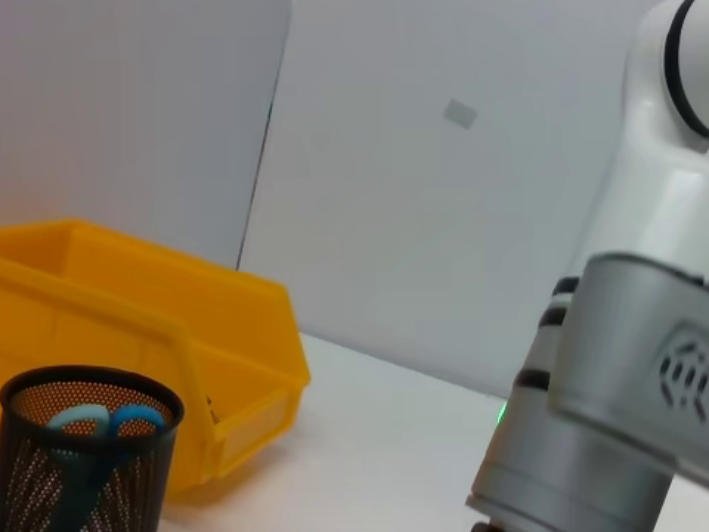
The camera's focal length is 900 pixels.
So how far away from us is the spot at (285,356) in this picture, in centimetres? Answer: The spot at (285,356) has a depth from the camera of 64.3 cm.
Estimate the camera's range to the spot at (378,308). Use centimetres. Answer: From the viewpoint of this photo, the spot at (378,308) is 93.0 cm away.
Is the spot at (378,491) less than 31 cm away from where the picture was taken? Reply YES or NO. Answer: NO
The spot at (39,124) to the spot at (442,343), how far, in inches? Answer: The 3D distance between the spot at (39,124) and the spot at (442,343) comes to 17.9 in.
